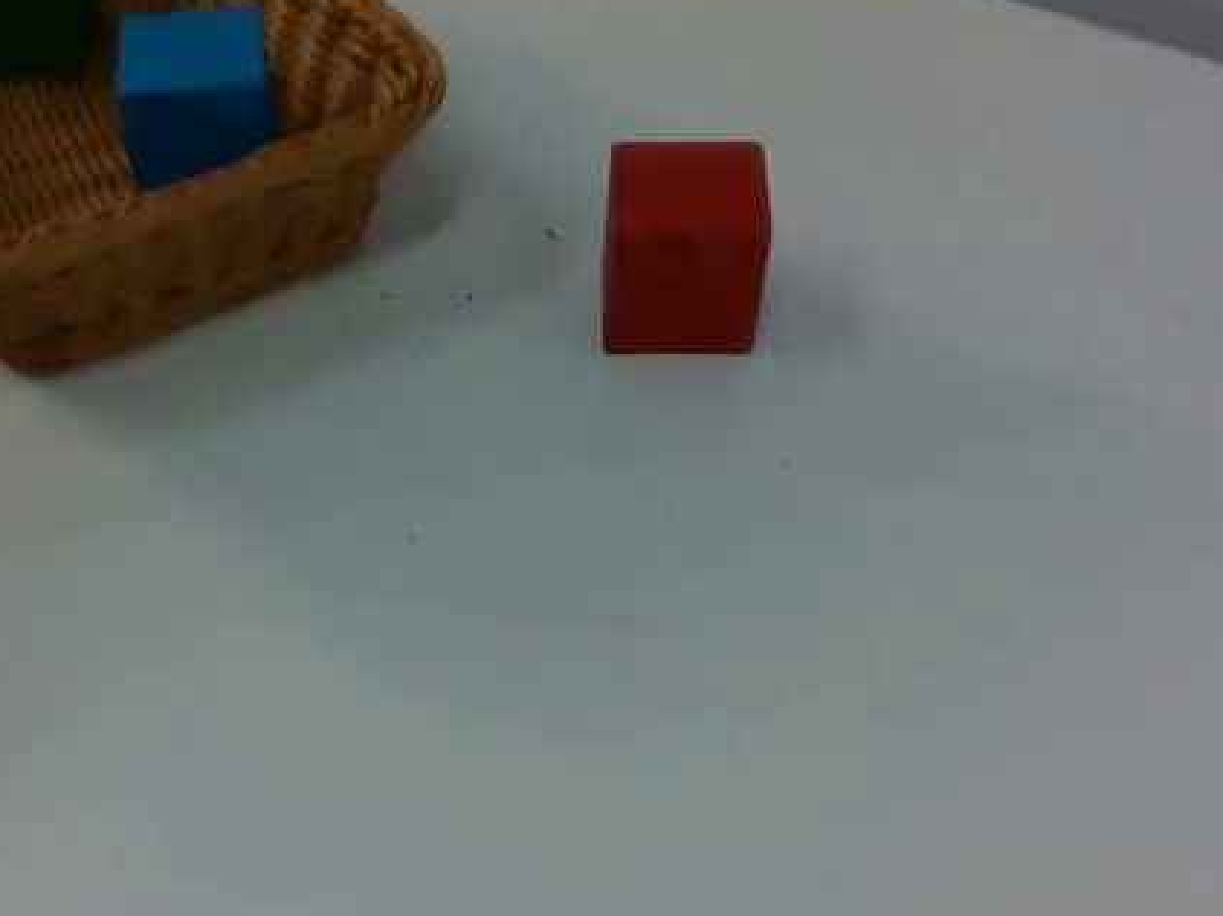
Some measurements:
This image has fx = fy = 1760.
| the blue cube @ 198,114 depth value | 60 centimetres |
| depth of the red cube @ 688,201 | 56 centimetres |
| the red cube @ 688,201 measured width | 5 centimetres |
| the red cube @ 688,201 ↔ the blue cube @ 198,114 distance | 17 centimetres |
